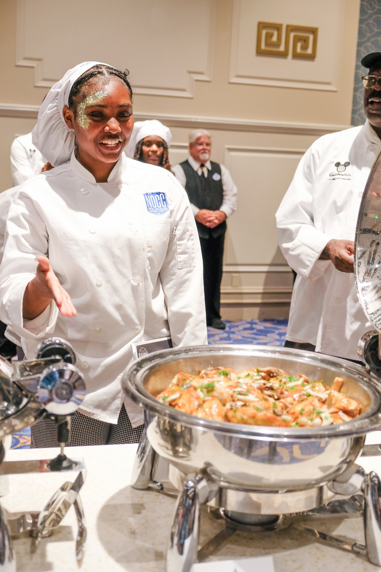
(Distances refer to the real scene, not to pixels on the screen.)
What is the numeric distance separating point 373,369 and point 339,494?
9.3 inches

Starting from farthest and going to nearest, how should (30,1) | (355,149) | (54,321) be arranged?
1. (30,1)
2. (355,149)
3. (54,321)

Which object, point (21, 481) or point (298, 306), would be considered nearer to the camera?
point (21, 481)

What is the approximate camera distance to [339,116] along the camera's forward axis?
17.8 feet

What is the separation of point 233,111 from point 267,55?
0.59 m

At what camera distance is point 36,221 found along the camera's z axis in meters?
1.34

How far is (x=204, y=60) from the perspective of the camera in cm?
498

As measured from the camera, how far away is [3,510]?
27.3 inches

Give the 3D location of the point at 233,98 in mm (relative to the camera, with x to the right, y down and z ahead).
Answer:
(396, -1736, 5125)

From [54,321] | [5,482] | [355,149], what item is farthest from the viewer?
[355,149]

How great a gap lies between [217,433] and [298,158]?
5038 millimetres

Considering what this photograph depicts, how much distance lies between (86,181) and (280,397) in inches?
31.1

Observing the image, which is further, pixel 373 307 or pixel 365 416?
pixel 373 307

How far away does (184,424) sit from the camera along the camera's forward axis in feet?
2.35

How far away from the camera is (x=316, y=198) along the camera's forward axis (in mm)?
2037

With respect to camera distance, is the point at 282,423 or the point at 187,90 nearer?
the point at 282,423

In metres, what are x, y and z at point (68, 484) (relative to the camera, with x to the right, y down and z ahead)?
(-0.18, 0.29, 0.79)

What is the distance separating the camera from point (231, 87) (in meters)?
5.09

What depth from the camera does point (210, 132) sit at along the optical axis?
5.13m

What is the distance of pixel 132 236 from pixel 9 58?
3.96 metres

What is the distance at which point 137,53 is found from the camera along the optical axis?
4.84 meters

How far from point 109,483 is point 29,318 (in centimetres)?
45

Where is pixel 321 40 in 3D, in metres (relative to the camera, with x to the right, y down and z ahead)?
(1.23, -2.32, 5.22)
